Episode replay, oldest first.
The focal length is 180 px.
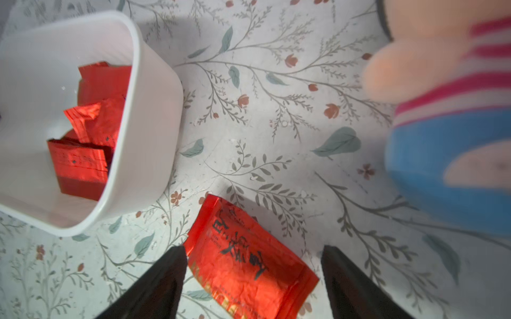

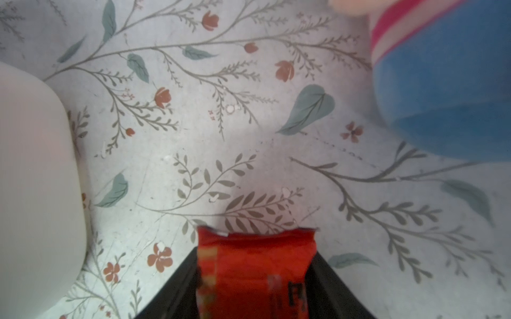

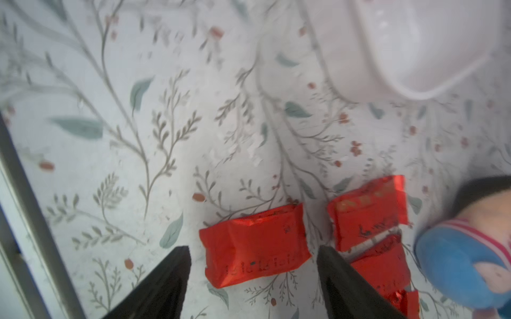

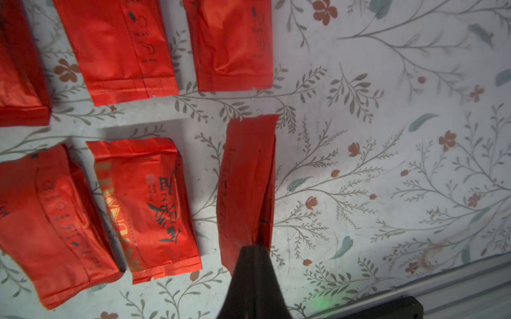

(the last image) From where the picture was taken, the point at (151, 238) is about 12.8 cm away.
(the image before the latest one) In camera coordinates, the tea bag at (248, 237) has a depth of 15.5 cm.
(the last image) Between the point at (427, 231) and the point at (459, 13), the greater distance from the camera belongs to the point at (427, 231).
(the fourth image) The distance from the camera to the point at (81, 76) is 11.7 cm.
